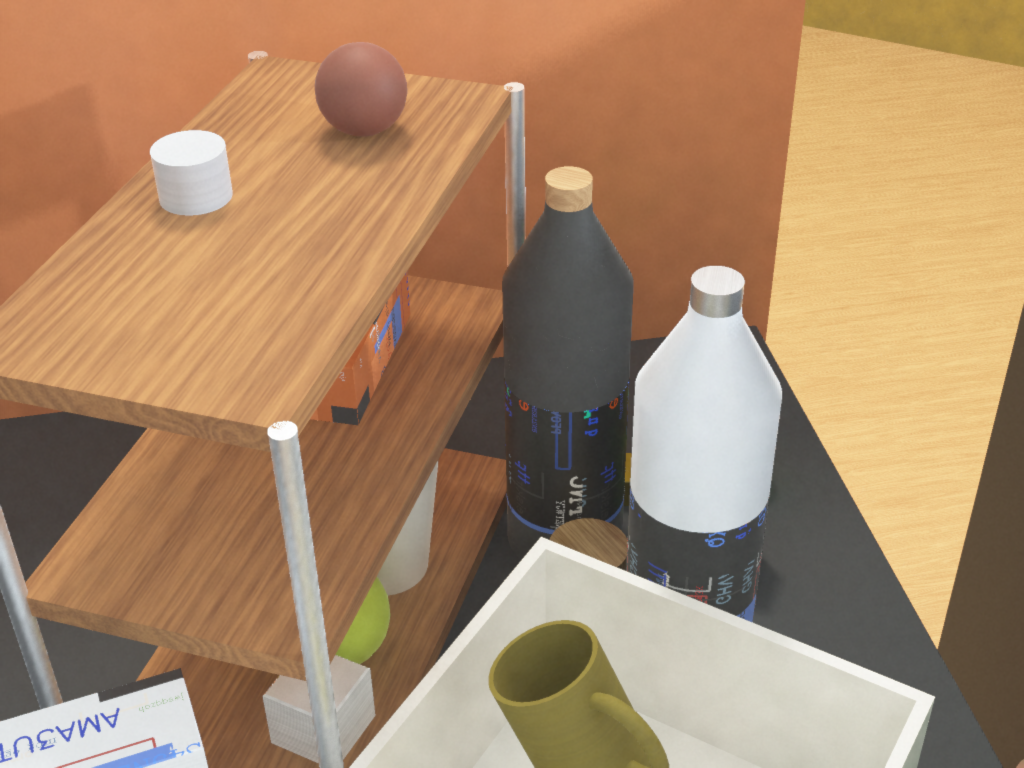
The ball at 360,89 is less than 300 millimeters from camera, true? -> no
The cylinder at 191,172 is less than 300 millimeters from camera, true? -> no
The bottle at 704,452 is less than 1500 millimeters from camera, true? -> yes
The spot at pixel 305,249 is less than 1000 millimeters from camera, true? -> yes
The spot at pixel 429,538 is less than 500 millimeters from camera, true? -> no
